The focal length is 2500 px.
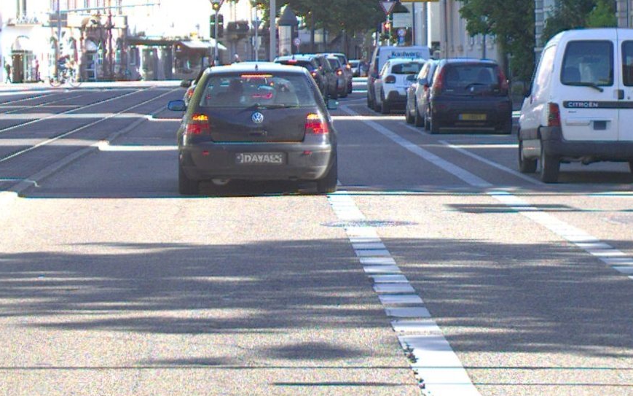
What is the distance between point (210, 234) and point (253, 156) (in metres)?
5.04

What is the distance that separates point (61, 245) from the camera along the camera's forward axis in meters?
19.7

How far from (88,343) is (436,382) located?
2.33m

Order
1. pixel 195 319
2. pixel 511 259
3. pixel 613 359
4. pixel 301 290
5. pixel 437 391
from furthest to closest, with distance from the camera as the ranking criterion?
pixel 511 259 > pixel 301 290 > pixel 195 319 > pixel 613 359 > pixel 437 391

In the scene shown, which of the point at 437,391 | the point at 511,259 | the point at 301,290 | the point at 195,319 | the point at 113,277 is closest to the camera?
the point at 437,391

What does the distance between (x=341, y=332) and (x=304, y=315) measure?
858mm

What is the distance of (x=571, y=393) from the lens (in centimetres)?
1129

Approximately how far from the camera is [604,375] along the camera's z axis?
1187 centimetres

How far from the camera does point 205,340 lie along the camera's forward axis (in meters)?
13.1

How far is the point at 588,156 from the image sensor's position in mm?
28876

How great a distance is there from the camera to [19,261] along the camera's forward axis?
1824cm

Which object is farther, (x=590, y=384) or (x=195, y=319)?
(x=195, y=319)

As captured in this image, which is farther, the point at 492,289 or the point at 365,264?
the point at 365,264

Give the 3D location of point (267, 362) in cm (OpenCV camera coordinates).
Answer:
(-24, 80, 1235)

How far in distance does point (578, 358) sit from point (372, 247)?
21.8 feet

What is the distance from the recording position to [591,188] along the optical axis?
2738cm

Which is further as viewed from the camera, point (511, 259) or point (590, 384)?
point (511, 259)

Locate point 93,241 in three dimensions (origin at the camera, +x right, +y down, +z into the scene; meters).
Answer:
(-1.76, 0.34, 19.70)

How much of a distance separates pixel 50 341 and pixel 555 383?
2.92 meters

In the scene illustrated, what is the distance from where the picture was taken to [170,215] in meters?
23.3

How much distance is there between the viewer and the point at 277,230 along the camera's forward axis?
21000 millimetres

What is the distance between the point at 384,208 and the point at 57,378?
40.8 ft

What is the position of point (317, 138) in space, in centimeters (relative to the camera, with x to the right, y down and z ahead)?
(2, -61, 2585)
